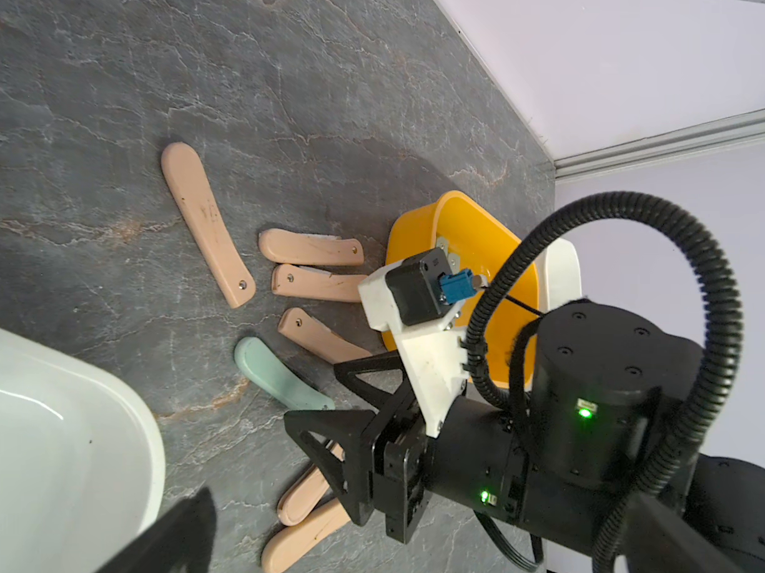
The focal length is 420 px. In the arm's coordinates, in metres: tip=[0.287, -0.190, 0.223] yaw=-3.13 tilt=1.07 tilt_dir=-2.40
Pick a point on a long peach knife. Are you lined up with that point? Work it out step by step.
Long peach knife: pixel (182, 160)
Spot straight below the gripper: (128, 443)
Gap right in the picture ~ 0.031 m
Gap up in the picture ~ 0.143 m
Picture right, in the arm's axes = (cos(yaw), sin(yaw)) = (cos(-3.13), sin(-3.13)) = (-1.000, -0.012)
Picture up, in the arm's axes = (-sin(yaw), cos(yaw)) = (0.012, -1.000)
Move = gap right * picture right + gap up * picture up = 0.031 * (-1.000, -0.012) + 0.143 * (0.012, -1.000) = (-0.029, -0.143) m
Target = tip + move = (0.287, -0.190) + (-0.029, -0.143) = (0.258, -0.333) m
Length of the move = sqrt((-0.029)**2 + (-0.143)**2) = 0.146 m
Lined up (within 0.02 m)? 0.146 >= 0.02, so no
